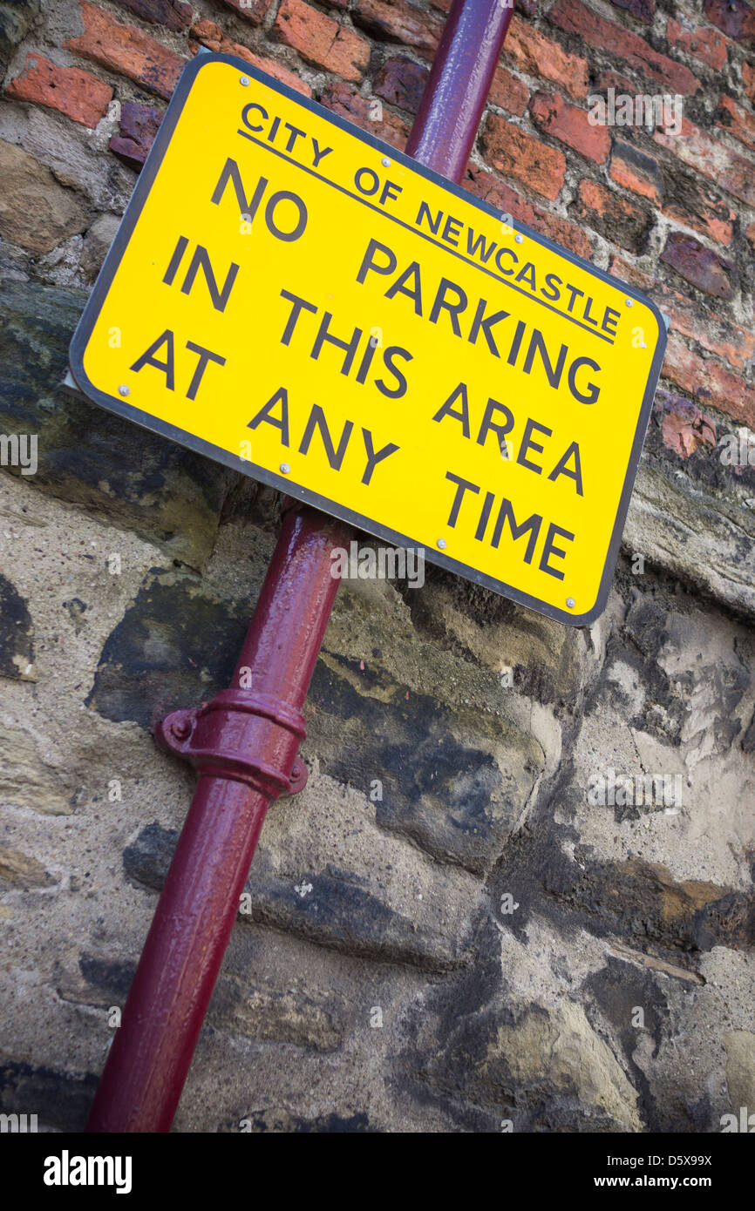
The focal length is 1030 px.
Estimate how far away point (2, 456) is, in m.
1.195
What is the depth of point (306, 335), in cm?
119.0
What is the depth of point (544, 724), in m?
1.395
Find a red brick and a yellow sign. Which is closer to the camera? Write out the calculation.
Red brick: pixel (244, 52), depth ~ 142.3 cm
Yellow sign: pixel (372, 341), depth ~ 122.2 cm
Compare the depths: 122.2 < 142.3
Answer: yellow sign
